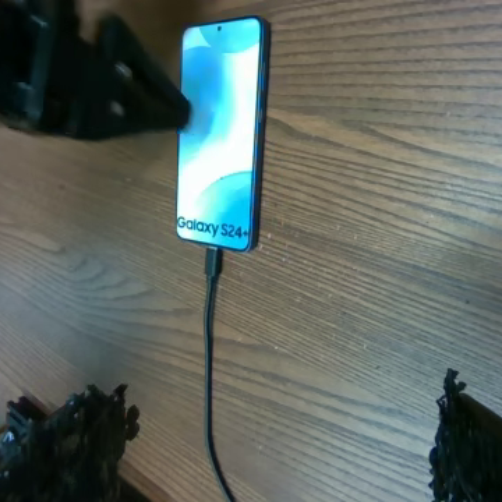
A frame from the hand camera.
Question: Along the gripper's forward direction, how far do the fingertips have left to the phone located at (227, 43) in inches? Leave out the unit.
Answer: 10.5

Question: Determine whether the phone is positioned to the right of the gripper in the frame. (yes/no)
Answer: No

Question: Wrist camera view: which way, up or down, to aim the gripper at the phone?
Answer: up

